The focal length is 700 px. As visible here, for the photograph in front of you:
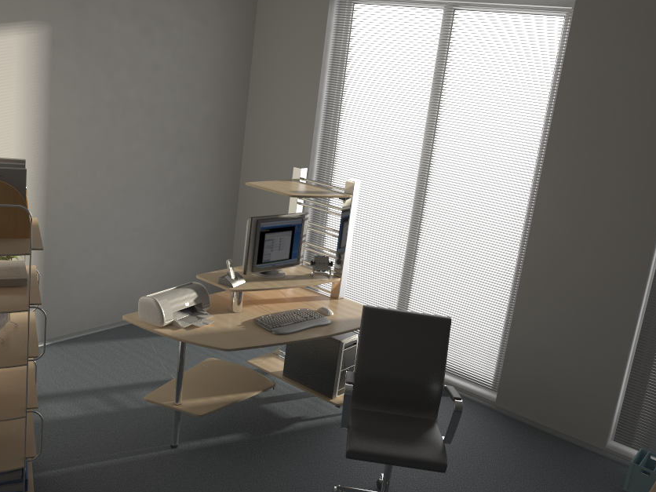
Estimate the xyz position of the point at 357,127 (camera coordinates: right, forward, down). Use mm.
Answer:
(247, 5821, -994)

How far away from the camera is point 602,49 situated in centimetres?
439

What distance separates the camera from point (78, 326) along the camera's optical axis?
5460 mm

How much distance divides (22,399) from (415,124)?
3.51 metres

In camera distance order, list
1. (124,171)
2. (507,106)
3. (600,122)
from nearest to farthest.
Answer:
(600,122) → (507,106) → (124,171)

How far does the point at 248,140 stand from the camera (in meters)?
6.35

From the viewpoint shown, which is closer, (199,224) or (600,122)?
(600,122)

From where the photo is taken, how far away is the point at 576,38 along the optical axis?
447 cm

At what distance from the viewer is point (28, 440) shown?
10.9ft

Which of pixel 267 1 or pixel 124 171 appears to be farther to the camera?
pixel 267 1

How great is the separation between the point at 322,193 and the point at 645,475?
262 centimetres

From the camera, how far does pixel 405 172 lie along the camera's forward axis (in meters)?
5.44

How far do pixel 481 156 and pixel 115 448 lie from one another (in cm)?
320

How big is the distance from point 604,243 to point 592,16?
1450 mm

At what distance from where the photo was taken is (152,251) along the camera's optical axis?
231 inches

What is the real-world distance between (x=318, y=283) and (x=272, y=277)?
306 millimetres

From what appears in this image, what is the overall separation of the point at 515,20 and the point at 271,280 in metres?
2.51

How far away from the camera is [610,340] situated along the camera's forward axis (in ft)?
15.0

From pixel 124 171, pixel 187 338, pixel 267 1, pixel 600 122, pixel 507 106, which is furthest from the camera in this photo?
pixel 267 1

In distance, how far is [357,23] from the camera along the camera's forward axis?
554 centimetres

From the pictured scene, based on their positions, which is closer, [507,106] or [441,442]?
[441,442]

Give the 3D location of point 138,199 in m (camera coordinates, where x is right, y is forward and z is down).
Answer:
(-1.53, 5.60, -0.37)

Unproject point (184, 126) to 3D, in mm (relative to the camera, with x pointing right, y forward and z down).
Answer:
(-1195, 5787, -995)
